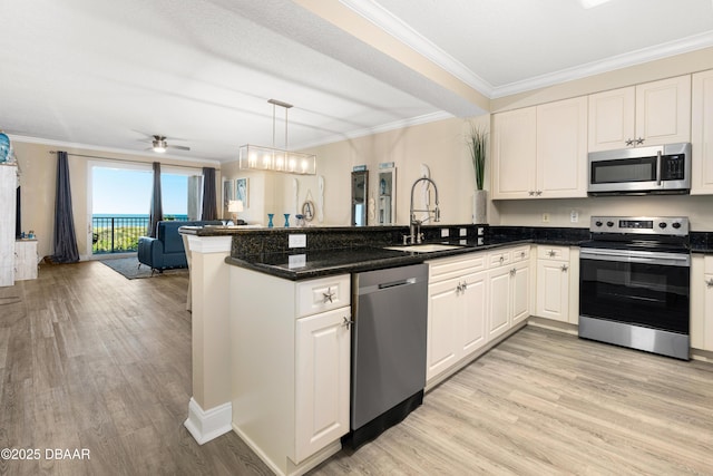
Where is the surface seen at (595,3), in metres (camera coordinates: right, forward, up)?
(1.62, 2.29, 1.59)

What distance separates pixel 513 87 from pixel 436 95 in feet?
3.32

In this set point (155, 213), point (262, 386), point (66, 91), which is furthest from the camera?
point (155, 213)

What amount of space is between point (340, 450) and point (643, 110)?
3.60m

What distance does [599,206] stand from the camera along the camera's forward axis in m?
3.45

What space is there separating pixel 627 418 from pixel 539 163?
2458 mm

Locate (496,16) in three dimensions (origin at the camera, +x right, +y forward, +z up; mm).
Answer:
(1006, 2426, 1595)

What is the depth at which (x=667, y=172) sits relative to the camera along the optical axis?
2.79 m

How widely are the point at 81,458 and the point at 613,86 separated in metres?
4.61

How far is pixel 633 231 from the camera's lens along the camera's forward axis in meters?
3.05

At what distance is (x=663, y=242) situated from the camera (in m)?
2.91

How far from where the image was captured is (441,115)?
4559mm

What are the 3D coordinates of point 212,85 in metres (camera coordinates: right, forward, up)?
(-1.64, 3.82, 1.73)

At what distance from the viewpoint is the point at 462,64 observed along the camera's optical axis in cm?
317

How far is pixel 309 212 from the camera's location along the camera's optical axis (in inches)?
273

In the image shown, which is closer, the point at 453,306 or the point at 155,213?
the point at 453,306

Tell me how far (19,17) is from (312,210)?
4.76 meters

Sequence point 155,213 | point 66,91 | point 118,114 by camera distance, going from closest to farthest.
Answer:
point 66,91 < point 118,114 < point 155,213

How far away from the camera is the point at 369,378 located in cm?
165

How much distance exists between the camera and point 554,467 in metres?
1.53

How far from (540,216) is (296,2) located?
333 cm

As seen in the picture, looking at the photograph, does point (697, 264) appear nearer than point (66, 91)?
Yes

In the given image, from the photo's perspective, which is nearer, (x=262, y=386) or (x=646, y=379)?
(x=262, y=386)
